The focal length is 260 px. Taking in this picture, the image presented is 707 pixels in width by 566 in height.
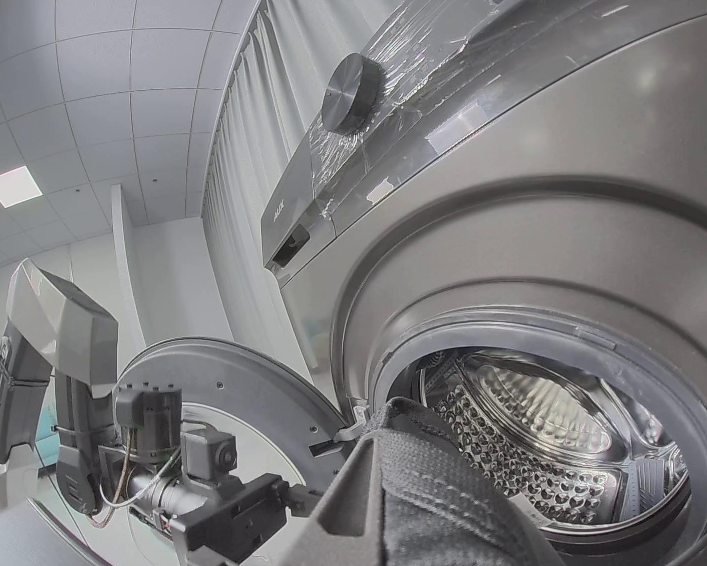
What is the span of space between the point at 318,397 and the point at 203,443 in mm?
180

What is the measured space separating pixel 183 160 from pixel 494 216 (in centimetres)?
363.9

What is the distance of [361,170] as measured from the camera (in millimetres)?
185

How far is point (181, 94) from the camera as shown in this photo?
1.83 m

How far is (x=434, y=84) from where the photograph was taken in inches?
4.63

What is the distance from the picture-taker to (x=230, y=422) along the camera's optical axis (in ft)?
0.99

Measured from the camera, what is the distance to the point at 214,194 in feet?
10.11

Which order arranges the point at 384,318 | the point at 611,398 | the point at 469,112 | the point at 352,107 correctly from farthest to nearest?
the point at 611,398
the point at 384,318
the point at 352,107
the point at 469,112

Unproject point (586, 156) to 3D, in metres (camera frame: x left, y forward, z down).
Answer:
(-0.095, 0.076, -0.055)

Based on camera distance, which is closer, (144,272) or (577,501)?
(577,501)

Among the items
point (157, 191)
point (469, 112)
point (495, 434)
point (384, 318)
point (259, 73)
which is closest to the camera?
point (469, 112)

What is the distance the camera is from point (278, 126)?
1.33 metres

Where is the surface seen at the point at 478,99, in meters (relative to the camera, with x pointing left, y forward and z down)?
(-0.059, 0.105, -0.093)

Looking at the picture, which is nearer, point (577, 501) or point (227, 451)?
point (227, 451)

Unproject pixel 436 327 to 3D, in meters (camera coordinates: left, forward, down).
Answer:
(-0.058, 0.175, 0.031)

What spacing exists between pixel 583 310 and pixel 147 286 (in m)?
4.53

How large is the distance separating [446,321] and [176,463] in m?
0.25

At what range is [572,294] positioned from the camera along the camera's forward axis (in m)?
0.10

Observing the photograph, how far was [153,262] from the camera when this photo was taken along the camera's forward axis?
3.45 meters

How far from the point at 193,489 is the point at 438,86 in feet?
0.99

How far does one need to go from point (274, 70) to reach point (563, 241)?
1.82m

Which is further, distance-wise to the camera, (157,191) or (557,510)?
(157,191)

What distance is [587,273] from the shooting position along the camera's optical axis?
0.307 ft
